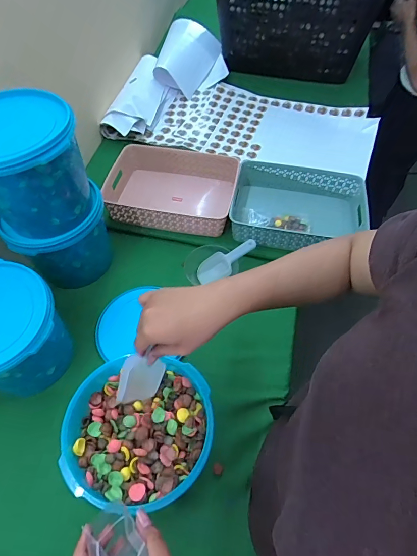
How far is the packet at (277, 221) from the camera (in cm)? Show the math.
Edges: (242, 215), (309, 226)
Real span ≈ 17.0 cm
Span in pixels = √((309 - 242)² + (226 - 215)²) = 68 px
Focal length ≈ 360 px
Depth = focal length · real span / span in pixels = 360 · 17.0 / 68 = 90.0 cm
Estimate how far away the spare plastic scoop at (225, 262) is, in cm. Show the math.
Edges: (197, 270), (255, 247)
Real span ≈ 14.3 cm
Span in pixels = √((255 - 197)² + (270 - 247)²) = 62 px
Depth = focal length · real span / span in pixels = 360 · 14.3 / 62 = 83.0 cm
